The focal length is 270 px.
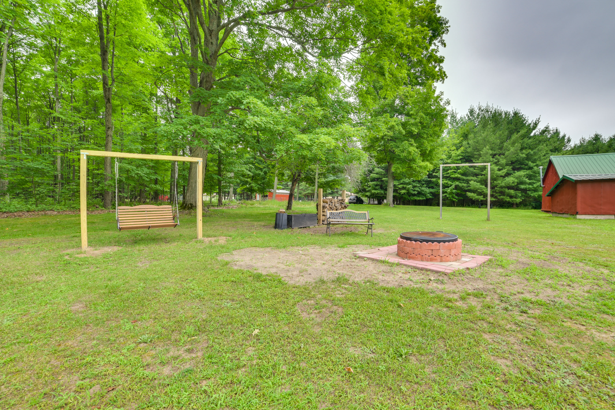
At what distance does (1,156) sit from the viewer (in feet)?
44.3

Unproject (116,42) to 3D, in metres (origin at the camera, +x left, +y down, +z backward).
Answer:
(10.02, -8.51, -14.23)

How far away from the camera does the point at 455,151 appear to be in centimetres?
3146

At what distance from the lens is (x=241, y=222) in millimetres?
11757

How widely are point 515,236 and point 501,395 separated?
8880mm

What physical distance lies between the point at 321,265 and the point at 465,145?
1336 inches

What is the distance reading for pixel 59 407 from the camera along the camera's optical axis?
172 cm

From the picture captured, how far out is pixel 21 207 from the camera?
13.2 metres

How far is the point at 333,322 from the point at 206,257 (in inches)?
145

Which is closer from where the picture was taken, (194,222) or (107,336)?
(107,336)

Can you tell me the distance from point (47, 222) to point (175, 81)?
31.0ft

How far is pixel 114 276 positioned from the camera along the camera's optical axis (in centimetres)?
437

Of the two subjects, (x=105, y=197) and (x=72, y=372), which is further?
(x=105, y=197)

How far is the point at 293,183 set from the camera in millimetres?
16595

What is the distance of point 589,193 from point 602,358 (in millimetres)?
17974

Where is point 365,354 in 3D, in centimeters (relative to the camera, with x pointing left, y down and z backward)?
(-51, 129, -228)

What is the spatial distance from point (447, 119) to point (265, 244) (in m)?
39.4

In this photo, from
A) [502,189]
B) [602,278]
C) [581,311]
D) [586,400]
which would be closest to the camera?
[586,400]

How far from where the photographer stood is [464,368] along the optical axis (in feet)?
6.83

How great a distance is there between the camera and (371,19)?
33.7 feet

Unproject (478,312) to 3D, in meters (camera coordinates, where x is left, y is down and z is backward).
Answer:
(-2.00, 1.26, -3.08)

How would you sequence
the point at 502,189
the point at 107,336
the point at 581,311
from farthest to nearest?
the point at 502,189 > the point at 581,311 > the point at 107,336

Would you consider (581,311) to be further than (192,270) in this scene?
No
